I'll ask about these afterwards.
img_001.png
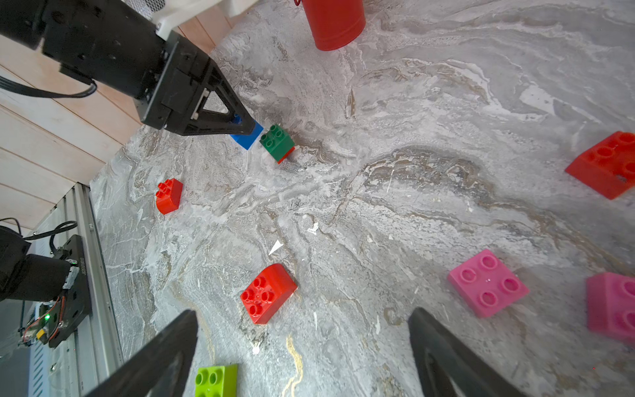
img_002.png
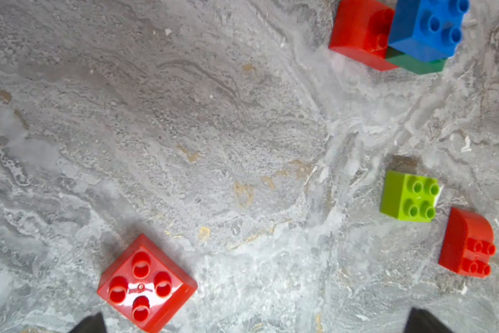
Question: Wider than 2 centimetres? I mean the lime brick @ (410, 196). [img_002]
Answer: Yep.

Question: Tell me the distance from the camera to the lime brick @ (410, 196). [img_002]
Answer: That's 22 centimetres.

